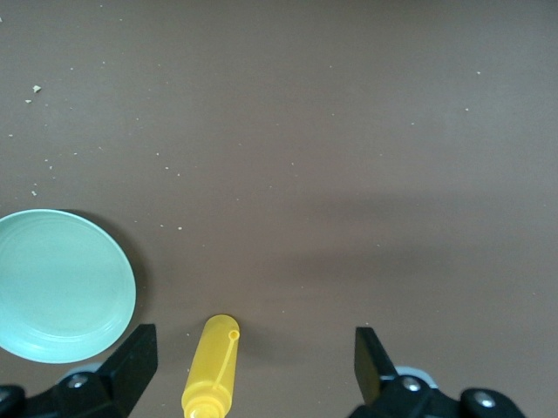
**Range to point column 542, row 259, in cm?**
Its depth is about 47.4 centimeters.

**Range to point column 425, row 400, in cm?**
Its depth is about 9.7 centimeters.

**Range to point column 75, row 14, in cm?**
Its depth is about 37.5 centimeters.

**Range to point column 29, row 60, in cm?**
Its depth is about 38.0 centimeters.

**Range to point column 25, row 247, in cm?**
Its depth is about 40.9 centimeters.

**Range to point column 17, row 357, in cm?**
Its depth is about 44.4 centimeters.

